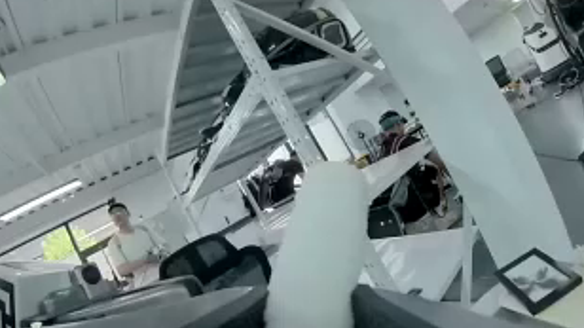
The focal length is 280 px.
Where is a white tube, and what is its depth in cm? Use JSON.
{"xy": [317, 236], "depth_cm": 10.9}
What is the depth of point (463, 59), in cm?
84.0
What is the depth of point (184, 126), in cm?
178.9
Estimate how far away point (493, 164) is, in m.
0.812
